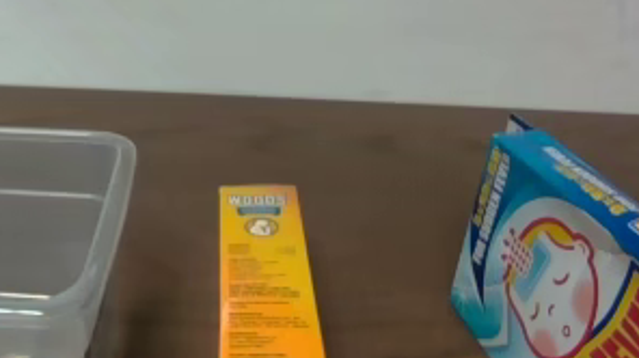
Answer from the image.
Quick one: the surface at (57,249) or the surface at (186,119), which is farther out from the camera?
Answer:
Farther: the surface at (186,119)
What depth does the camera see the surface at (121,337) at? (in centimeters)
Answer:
The depth is 33.9 cm.
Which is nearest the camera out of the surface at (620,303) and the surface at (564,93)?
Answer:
The surface at (620,303) is the nearer one.
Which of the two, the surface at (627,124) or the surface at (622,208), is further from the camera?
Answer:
The surface at (627,124) sits farther back.
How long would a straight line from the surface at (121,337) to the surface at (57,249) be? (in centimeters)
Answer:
~5.5 cm
